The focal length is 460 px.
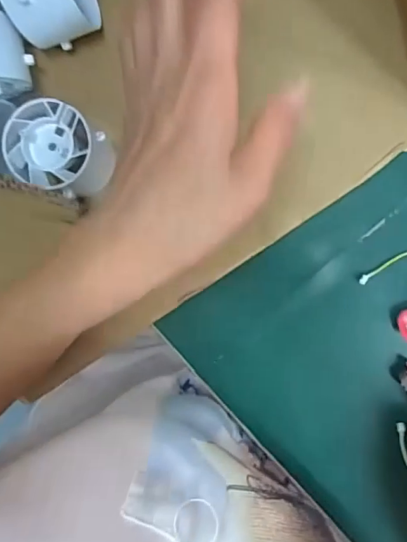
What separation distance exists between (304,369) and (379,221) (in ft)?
0.350

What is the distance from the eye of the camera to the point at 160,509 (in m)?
0.172

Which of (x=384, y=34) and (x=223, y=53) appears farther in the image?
(x=384, y=34)

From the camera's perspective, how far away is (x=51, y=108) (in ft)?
0.855

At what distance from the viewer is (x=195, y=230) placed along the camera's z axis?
19.2cm

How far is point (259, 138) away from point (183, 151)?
34mm

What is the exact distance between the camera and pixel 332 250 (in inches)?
11.17

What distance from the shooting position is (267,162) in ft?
0.636

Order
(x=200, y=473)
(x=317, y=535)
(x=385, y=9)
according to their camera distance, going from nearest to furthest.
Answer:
(x=200, y=473) < (x=317, y=535) < (x=385, y=9)

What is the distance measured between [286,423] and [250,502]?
0.331 ft

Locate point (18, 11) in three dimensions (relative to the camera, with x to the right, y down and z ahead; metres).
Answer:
(-0.093, -0.135, 0.254)

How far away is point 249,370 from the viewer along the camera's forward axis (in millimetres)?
301

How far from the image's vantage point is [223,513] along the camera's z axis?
0.626 ft

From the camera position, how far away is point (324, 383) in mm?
296

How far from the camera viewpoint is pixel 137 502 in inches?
6.75

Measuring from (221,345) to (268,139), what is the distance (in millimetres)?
152

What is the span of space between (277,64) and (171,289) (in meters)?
0.147

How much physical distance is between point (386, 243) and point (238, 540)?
185 mm

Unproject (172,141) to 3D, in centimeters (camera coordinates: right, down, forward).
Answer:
(-1.1, -5.0, 18.2)

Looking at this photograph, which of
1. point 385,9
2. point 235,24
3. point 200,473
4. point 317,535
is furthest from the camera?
point 385,9

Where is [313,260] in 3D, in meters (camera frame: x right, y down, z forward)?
(0.071, -0.007, 0.286)

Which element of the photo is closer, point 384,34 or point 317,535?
point 317,535

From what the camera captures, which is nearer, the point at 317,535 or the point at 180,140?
the point at 180,140
